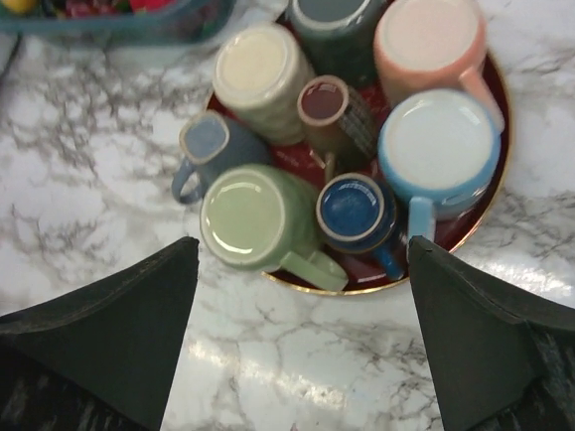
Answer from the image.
Question: If objects are stored in an array ordered by image column, with index 0 at the left, which gets index 0: the green mug or the handle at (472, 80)?
Answer: the green mug

Question: To get rid of the handle with a single half-width crop, which side should I cut away, left or right?
Answer: right

Question: Suppose the image is rotated 180 degrees. Which of the green mug or the handle would end up nearer the bottom edge?
Answer: the handle

